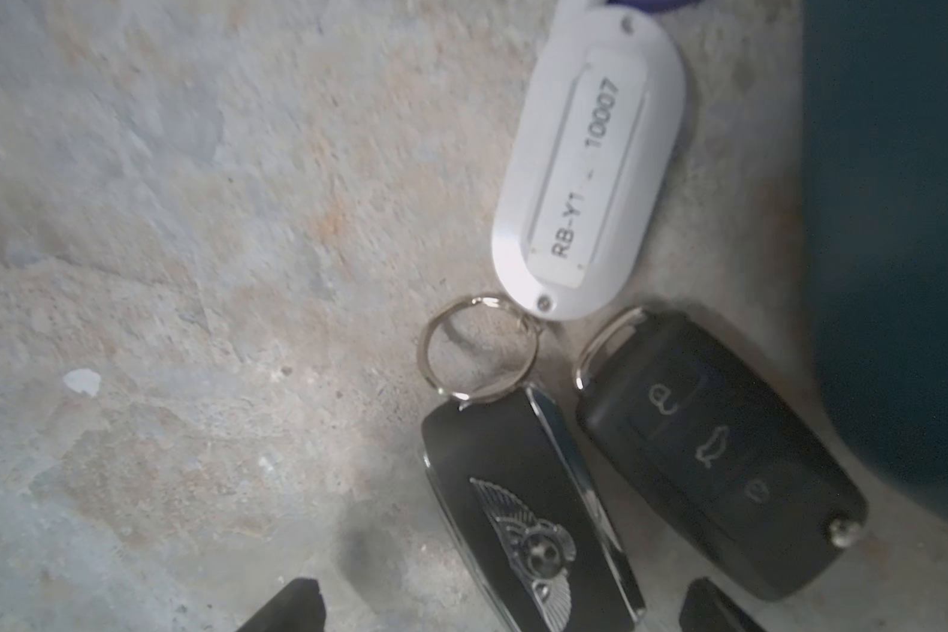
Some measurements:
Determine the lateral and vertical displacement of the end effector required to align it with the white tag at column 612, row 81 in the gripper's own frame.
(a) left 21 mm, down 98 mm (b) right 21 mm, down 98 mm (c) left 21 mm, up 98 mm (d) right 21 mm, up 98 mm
(d) right 21 mm, up 98 mm
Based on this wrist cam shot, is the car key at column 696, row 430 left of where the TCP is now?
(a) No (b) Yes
(a) No
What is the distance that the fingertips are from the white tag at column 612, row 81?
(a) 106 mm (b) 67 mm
(a) 106 mm
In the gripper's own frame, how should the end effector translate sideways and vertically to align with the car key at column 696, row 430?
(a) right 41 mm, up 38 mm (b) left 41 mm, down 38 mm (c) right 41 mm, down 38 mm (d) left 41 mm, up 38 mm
(a) right 41 mm, up 38 mm
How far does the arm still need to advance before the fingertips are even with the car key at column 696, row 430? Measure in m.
0.008 m
